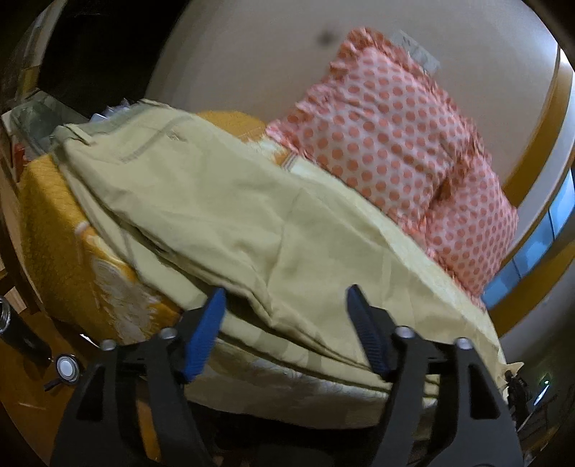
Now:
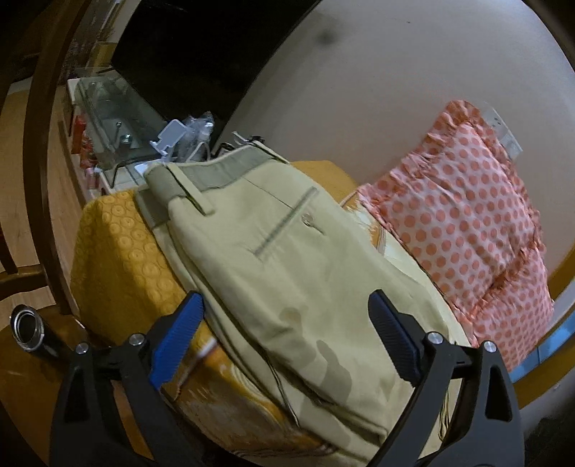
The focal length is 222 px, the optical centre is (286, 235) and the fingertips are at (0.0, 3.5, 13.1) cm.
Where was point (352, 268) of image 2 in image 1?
[215, 162]
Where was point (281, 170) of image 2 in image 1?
[159, 111]
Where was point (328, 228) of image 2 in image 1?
[192, 137]
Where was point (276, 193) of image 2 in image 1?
[150, 125]
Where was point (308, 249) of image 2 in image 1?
[169, 152]
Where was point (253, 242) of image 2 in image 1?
[122, 154]
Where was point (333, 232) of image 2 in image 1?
[197, 140]
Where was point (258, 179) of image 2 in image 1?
[137, 121]
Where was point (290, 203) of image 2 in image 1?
[158, 127]
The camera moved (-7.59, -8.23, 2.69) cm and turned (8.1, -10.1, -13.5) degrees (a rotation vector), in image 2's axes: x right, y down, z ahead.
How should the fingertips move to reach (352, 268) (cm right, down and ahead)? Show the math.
In image 1: (215, 162)
Lens distortion: too large to triangulate
Depth: about 19.2 cm
Right of the camera: about 6.0 cm
Down from the camera: about 3.0 cm
From the fingertips = (right, down, depth) - fingertips = (6.0, 3.0, 19.2) - (0.0, 3.5, 13.1) = (6.0, -0.5, 6.1) cm
If I closed now, would that point be between the fingertips? no
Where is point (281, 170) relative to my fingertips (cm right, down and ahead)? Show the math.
In image 1: (159, 111)
Lens distortion: too large to triangulate
Depth: about 22.8 cm
Right of the camera: about -0.5 cm
Down from the camera: about -6.9 cm
From the fingertips = (right, down, depth) - fingertips = (-0.5, -6.9, 22.8) - (0.0, 3.5, 13.1) = (-0.5, -10.4, 9.7) cm
If I closed now, would that point be between the fingertips? no
